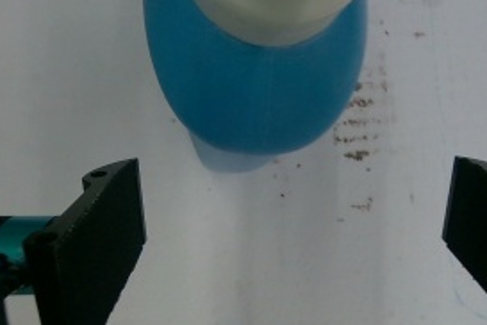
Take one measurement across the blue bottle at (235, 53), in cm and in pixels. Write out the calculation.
Physical size ≈ 4.7 cm
Edge pixels: (147, 29), (353, 86)
Apparent size = √((353 − 147)² + (86 − 29)²) = 214 px
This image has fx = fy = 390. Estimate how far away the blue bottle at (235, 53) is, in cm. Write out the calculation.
Distance = focal length × physical size ÷ apparent size = 390 × 4.7 ÷ 214 = 8.6 cm
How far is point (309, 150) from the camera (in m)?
0.253
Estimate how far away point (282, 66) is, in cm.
7.5
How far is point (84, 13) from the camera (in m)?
0.240
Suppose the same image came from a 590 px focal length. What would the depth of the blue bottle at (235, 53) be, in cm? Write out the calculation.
Distance = focal length × physical size ÷ apparent size = 590 × 4.7 ÷ 214 = 13.0 cm
